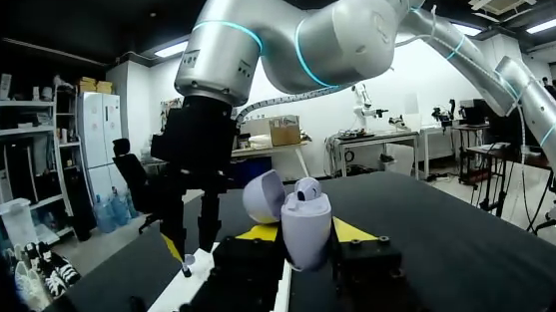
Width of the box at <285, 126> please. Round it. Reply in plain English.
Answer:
It measures about 1 ft.
